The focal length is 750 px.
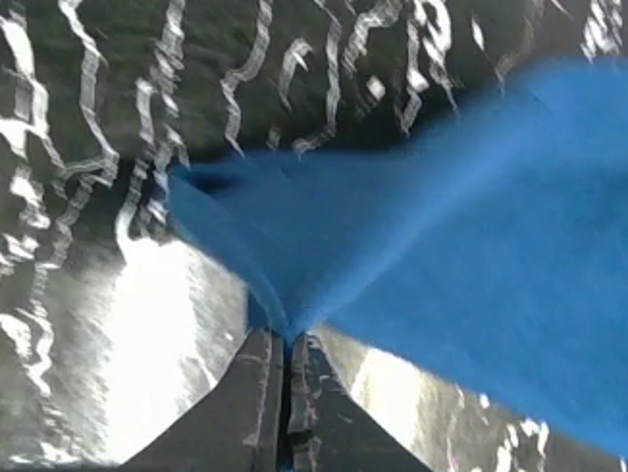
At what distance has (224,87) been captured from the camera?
0.985ft

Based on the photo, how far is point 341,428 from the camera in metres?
0.09

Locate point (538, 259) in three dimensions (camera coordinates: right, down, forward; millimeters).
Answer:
(106, 11, 356)

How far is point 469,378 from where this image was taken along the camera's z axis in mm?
336

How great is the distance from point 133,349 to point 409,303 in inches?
4.52

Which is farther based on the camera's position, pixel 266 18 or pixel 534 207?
pixel 534 207

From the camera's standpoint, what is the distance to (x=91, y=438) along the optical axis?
287 mm

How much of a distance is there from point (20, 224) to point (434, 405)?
200mm

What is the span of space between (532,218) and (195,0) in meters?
0.18

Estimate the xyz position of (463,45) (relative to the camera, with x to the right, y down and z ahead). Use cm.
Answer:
(6.8, -8.7, 34.5)

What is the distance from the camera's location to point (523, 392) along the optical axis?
35.3 cm

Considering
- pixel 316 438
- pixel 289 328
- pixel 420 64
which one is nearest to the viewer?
pixel 316 438

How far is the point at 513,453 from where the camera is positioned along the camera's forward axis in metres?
0.37

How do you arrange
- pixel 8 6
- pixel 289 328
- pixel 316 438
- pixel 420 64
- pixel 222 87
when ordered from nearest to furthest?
pixel 316 438
pixel 289 328
pixel 8 6
pixel 222 87
pixel 420 64

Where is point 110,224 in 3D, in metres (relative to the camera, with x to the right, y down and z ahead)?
(-0.078, -0.004, 0.285)

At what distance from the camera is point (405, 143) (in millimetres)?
336

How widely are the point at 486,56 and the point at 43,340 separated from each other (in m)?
0.23

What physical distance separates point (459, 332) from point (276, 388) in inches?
9.09

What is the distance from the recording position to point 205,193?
10.24 inches

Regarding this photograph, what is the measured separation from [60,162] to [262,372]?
0.619 ft

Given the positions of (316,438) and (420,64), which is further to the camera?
(420,64)

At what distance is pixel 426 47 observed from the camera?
33.7 centimetres

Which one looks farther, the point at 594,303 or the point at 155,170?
the point at 594,303
